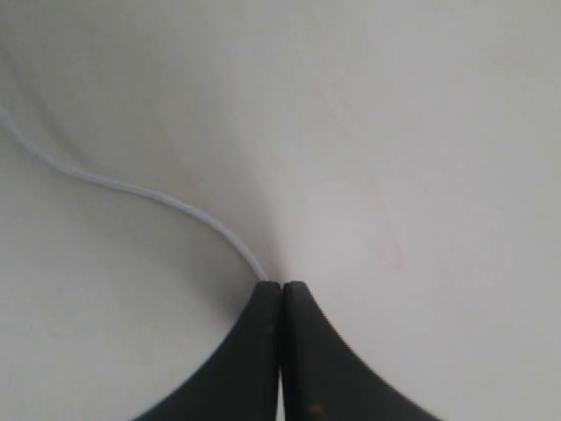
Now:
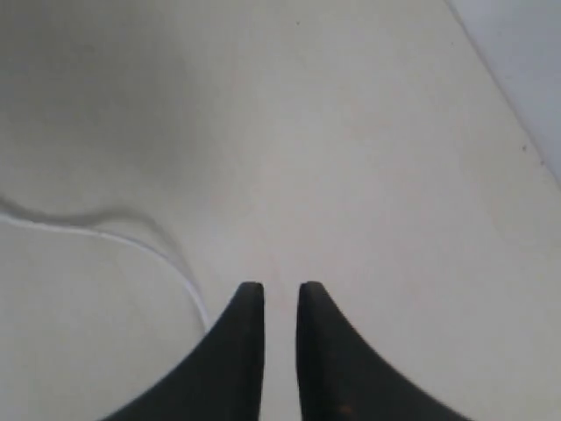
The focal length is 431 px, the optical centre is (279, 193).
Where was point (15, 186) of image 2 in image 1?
[97, 130]
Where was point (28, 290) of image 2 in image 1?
[115, 244]
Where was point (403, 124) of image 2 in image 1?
[537, 57]
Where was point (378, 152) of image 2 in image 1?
[506, 90]
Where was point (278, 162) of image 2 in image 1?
[384, 104]
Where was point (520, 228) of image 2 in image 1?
out of view
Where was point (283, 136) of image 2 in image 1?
[390, 72]
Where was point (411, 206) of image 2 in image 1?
[548, 157]
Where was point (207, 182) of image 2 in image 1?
[303, 127]
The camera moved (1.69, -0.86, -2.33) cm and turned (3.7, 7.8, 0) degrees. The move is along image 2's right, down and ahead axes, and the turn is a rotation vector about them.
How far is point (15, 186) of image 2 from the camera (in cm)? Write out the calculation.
In image 1: (97, 130)
Lens distortion: small
Corrected for the turn = (97, 130) rotated by (-3.7, -7.8, 0) degrees = (25, 155)
Disparity in y = 155 − 186 = -31 px
Pixels from centre = 155 − 193 = -38 px
Depth = (focal length × move down − pixels from centre × move ahead) ÷ disparity = (431 × (-0.86) − (-38) × (-2.33)) ÷ (-31) = (-370.66 − 88.54) ÷ (-31) = -459.2 ÷ (-31) = 14.8 cm
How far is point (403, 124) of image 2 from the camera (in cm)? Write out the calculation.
In image 1: (537, 57)
Lens distortion: small
Corrected for the turn = (537, 57) rotated by (-3.7, -7.8, 0) degrees = (459, 95)
Disparity in x = 459 − 403 = 56 px
Pixels from centre = 459 − 279 = 180 px
Depth = (focal length × move right − pixels from centre × move ahead) ÷ disparity = (431 × 1.69 − 180 × (-2.33)) ÷ 56 = (728.39 − (-419.4)) ÷ 56 = 1147.79 ÷ 56 = 20.5 cm
